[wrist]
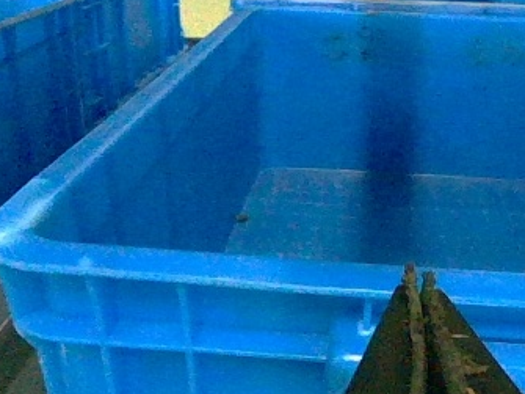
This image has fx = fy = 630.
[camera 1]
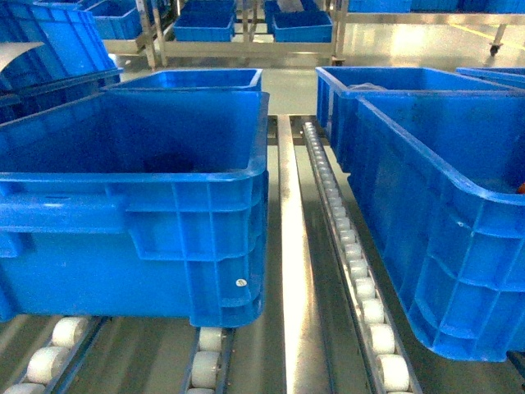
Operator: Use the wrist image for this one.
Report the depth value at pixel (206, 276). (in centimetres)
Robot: 17.6
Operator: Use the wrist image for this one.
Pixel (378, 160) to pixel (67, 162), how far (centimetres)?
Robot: 38.5
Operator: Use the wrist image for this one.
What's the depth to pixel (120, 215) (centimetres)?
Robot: 27.7
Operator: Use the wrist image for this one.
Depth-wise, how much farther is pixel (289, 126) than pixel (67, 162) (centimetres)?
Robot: 34.2
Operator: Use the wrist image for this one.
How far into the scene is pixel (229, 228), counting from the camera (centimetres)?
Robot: 50.5
